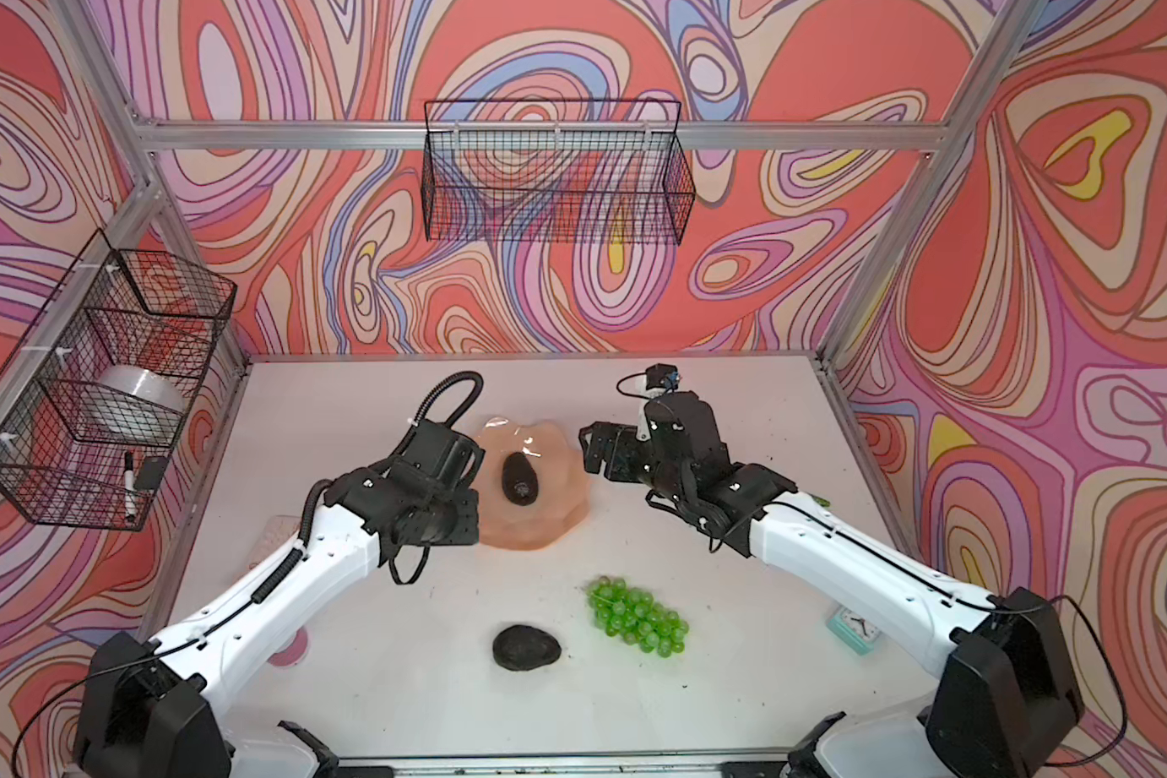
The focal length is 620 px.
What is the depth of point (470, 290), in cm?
116.4
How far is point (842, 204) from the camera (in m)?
1.04
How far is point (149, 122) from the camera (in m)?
0.89
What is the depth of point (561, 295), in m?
1.18
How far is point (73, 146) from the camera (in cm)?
80.6
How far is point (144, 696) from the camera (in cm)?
46.4
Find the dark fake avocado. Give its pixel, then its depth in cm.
(518, 647), 82.1 cm
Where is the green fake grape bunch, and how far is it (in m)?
(632, 616), 0.852 m
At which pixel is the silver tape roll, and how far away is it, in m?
(141, 383), 0.754 m
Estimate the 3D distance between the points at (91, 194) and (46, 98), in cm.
12.0
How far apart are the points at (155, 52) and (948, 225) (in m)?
1.19
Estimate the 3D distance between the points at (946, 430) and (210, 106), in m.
1.21
